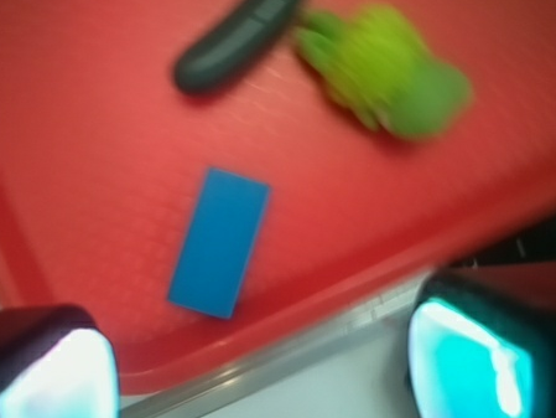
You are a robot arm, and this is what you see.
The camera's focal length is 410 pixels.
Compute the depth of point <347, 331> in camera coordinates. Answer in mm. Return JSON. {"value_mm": 201}
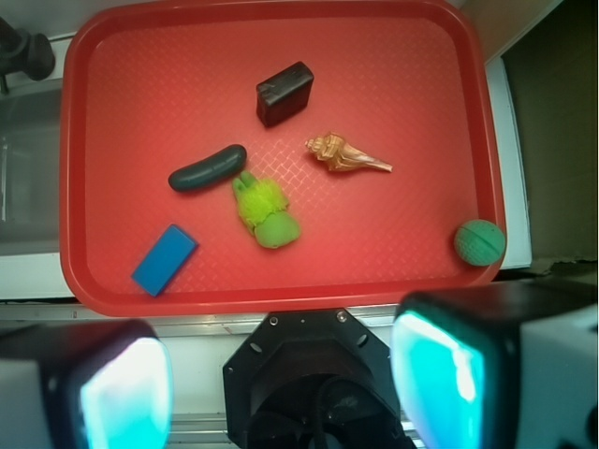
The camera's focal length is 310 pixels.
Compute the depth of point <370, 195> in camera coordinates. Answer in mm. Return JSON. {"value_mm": 309}
